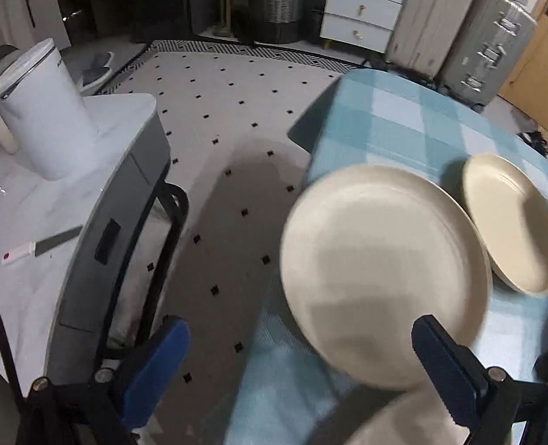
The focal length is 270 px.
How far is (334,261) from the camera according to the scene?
0.694 ft

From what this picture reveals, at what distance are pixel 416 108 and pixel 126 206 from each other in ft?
1.629

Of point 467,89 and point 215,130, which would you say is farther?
point 467,89

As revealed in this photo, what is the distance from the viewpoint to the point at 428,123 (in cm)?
31.1

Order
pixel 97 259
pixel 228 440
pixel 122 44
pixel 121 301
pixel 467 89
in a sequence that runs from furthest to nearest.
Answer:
pixel 122 44 → pixel 467 89 → pixel 121 301 → pixel 97 259 → pixel 228 440

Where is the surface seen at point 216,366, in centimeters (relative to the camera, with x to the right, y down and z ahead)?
(-13.9, 32.6, 54.3)

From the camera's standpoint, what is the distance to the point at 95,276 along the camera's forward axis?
362 millimetres

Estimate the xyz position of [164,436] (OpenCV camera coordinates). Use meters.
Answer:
(-0.281, 0.501, 0.451)

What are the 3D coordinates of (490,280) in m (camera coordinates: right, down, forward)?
(0.191, 0.049, 0.177)

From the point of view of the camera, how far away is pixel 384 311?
0.639 feet

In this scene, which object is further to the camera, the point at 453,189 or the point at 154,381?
the point at 453,189

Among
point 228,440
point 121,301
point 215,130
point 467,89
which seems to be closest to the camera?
point 228,440

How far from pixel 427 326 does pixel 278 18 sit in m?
1.476

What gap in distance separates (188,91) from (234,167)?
0.498m

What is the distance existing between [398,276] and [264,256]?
483mm

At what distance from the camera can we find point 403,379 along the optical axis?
0.497 feet

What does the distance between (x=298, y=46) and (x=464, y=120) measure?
47.26 inches

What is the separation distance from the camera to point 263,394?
0.164 m

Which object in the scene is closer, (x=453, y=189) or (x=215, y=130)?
(x=453, y=189)

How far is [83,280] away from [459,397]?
447 millimetres

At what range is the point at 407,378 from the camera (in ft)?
0.500

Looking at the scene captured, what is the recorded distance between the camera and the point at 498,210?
249mm

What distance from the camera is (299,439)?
14.7 cm
